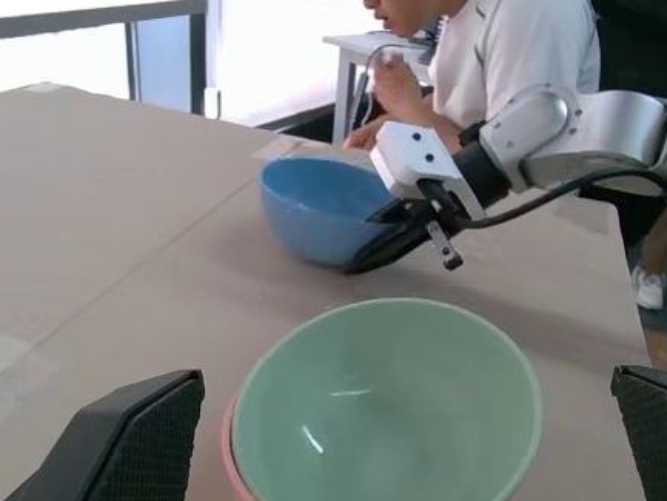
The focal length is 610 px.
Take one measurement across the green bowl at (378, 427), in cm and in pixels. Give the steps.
True size ≈ 12.3 cm
Opposite edges: (233, 427), (539, 427)
Size in the image = 539 − 233 = 306 px
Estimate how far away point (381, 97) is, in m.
0.945
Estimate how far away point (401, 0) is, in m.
0.869
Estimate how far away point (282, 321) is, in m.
0.427
